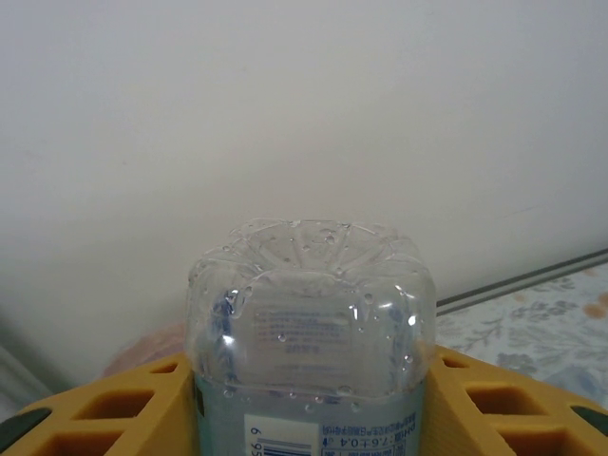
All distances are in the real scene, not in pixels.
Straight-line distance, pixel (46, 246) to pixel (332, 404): 534 millimetres.
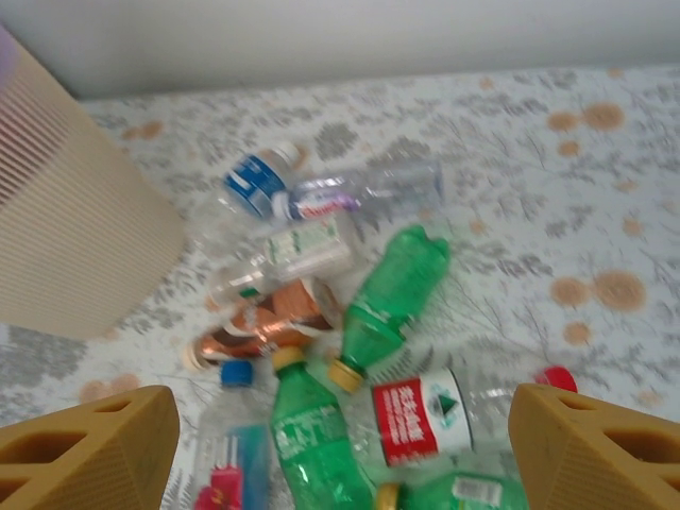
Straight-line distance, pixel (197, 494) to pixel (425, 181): 352 millimetres.
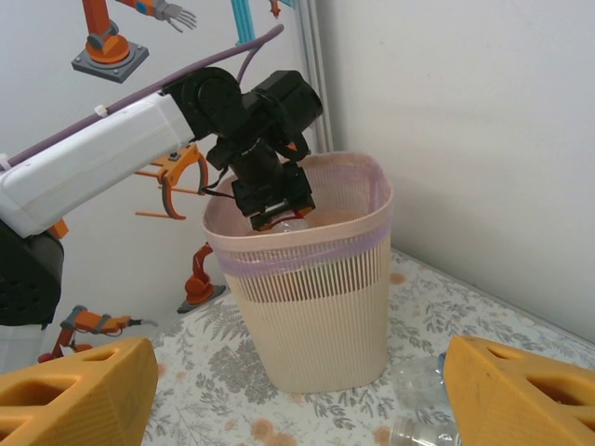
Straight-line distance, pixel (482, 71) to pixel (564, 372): 627 millimetres.
